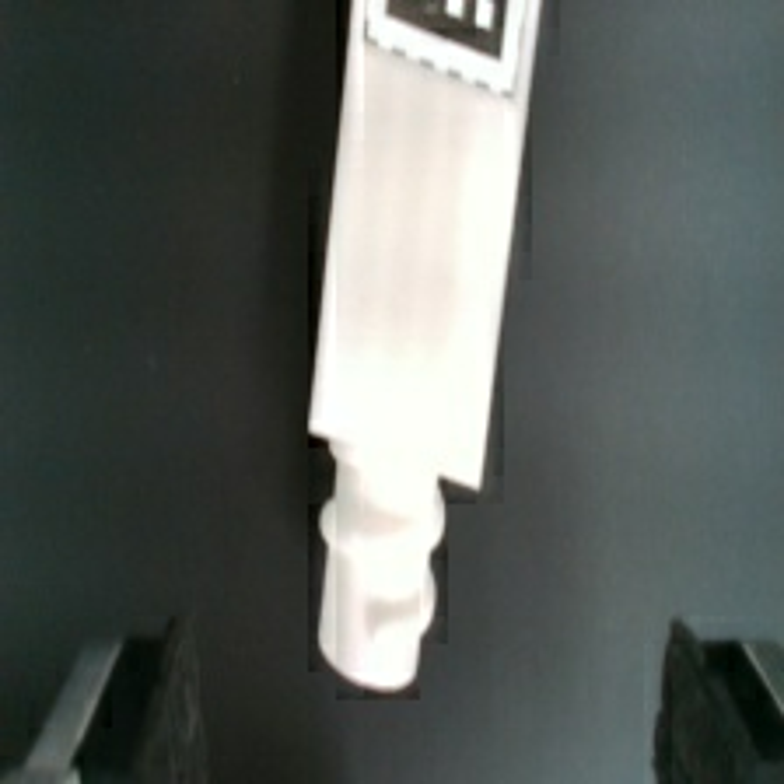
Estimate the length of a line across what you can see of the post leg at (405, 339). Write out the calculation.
Physical size ≈ 3.1 cm
Endpoints: (319, 330), (493, 350)
Size in pixels = √((493 − 319)² + (350 − 330)²) = 175 px
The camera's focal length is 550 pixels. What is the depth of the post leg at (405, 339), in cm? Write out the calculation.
Distance = focal length × physical size ÷ size in pixels = 550 × 3.1 ÷ 175 = 9.7 cm
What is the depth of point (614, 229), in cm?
12.7
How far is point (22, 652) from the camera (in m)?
0.126
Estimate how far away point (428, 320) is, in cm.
9.8
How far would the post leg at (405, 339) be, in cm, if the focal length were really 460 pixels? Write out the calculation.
Distance = focal length × physical size ÷ size in pixels = 460 × 3.1 ÷ 175 = 8.1 cm
